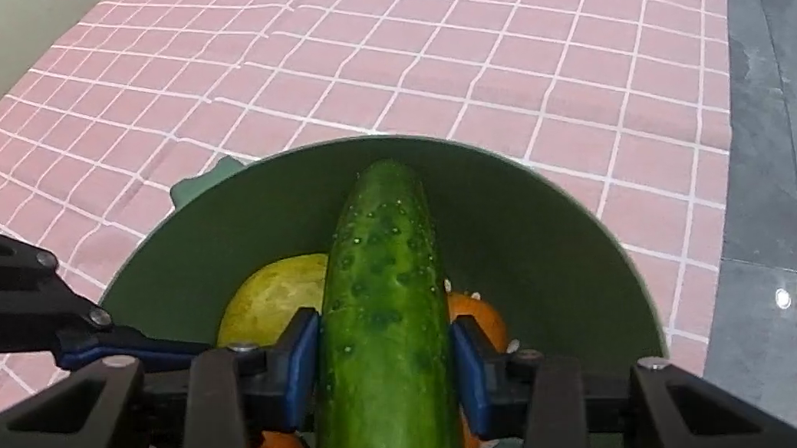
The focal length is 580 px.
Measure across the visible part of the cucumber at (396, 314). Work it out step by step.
True size: about 2.9 cm
Opposite edges: (322, 318), (447, 312)
Size in pixels = sqrt((447 - 322)^2 + (318 - 312)^2) = 125 px
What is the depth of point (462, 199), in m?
0.219
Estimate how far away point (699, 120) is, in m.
0.307
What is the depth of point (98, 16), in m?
0.556
